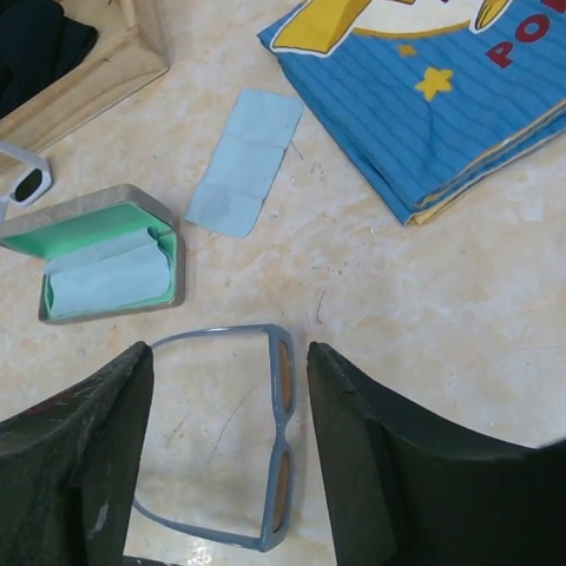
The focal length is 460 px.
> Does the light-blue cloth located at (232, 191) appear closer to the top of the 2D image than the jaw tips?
yes
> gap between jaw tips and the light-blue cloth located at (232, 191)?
28.2cm
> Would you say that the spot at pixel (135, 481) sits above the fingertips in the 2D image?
no
